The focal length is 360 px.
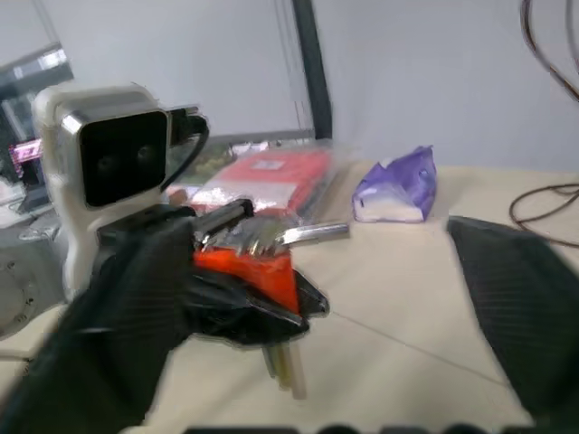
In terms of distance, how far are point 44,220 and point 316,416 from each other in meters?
0.214

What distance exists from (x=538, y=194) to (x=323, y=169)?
12.00 inches

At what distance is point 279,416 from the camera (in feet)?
0.817

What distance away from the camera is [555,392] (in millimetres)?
65

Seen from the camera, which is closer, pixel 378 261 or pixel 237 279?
pixel 237 279

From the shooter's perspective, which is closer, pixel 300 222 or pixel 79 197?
pixel 79 197

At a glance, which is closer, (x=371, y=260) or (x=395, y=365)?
(x=395, y=365)

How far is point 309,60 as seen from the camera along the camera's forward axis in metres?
0.868

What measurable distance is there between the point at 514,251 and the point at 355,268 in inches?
12.60

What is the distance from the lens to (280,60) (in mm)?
907

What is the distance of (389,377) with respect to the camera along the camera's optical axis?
0.255 metres

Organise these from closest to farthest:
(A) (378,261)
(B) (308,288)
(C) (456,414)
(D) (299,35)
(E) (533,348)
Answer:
(E) (533,348) → (B) (308,288) → (C) (456,414) → (A) (378,261) → (D) (299,35)

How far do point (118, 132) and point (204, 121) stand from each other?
0.201ft

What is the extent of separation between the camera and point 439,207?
1.503 feet

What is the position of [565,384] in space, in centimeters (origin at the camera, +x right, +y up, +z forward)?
(5.2, -3.1, 6.6)

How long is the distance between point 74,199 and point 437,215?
40.2 cm

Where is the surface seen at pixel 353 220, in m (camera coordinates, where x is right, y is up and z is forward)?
(0.093, -0.006, 0.485)

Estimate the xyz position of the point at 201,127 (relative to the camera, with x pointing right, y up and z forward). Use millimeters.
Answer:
(-45, 48, 193)

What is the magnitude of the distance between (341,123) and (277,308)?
2.681ft

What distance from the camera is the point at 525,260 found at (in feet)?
0.232

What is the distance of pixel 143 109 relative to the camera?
14.8 cm

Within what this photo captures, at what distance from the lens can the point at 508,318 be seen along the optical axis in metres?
0.076

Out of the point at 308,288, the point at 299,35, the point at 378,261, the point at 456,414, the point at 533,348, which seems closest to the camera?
the point at 533,348
